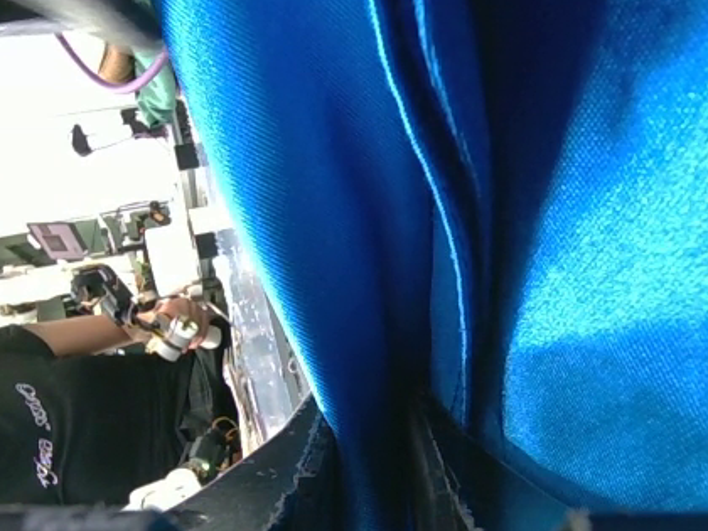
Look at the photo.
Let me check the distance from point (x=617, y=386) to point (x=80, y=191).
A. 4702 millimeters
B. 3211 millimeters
B.

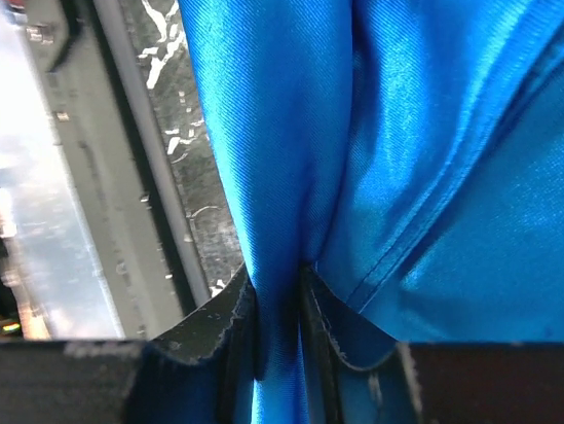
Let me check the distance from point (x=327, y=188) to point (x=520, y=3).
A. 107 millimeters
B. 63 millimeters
B.

